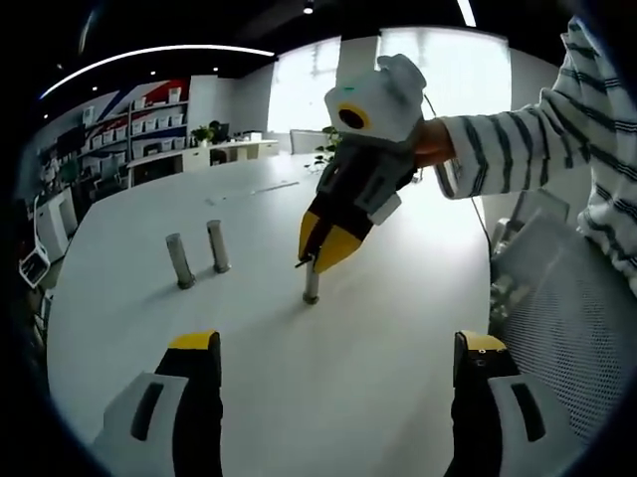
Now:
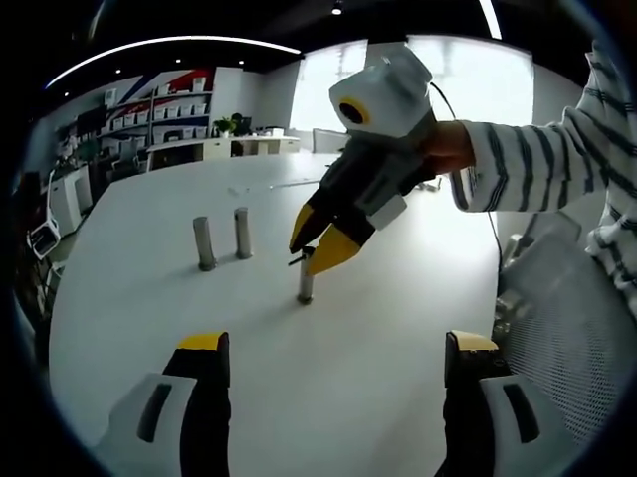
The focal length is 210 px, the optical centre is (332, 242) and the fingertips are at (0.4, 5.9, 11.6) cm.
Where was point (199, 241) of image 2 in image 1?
[174, 259]
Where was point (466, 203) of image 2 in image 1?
[452, 191]
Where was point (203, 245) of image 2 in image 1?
[178, 263]
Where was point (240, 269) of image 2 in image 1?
[219, 284]
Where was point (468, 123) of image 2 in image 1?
[446, 119]
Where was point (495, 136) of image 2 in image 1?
[472, 128]
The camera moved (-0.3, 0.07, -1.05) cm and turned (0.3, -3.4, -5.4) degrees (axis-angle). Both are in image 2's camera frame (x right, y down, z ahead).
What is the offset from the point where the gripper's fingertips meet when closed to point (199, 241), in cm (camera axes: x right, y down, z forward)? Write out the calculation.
In image 1: (174, 259)
Lens distortion: too large to triangulate
Depth ≈ 21.2 cm
Right of the camera ≈ -15.7 cm
Down from the camera ≈ -0.1 cm
Offset = (right, down, depth) - fingertips = (-15.7, -0.1, 21.2) - (0.4, 5.9, 11.6) = (-16.1, -6.0, 9.6) cm
If I closed now, would that point be between the fingertips? no
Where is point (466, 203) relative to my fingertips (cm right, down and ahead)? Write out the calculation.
In image 1: (452, 191)
Lens distortion: too large to triangulate
Depth ≈ 17.6 cm
Right of the camera ≈ 13.3 cm
Down from the camera ≈ -3.9 cm
Offset = (right, down, depth) - fingertips = (13.3, -3.9, 17.6) - (0.4, 5.9, 11.6) = (12.9, -9.8, 6.0) cm
If I closed now, would that point be between the fingertips? no
